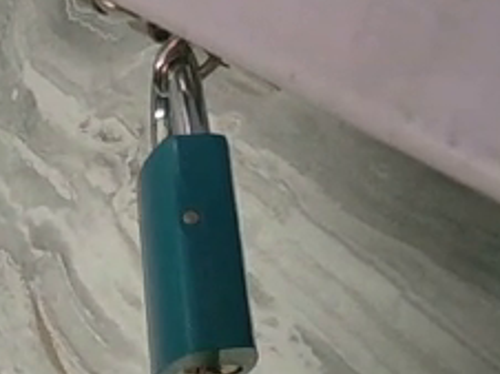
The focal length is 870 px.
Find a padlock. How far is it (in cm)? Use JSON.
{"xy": [195, 273], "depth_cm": 8.8}
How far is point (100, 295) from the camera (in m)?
0.168
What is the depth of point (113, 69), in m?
0.182
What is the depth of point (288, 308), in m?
0.140
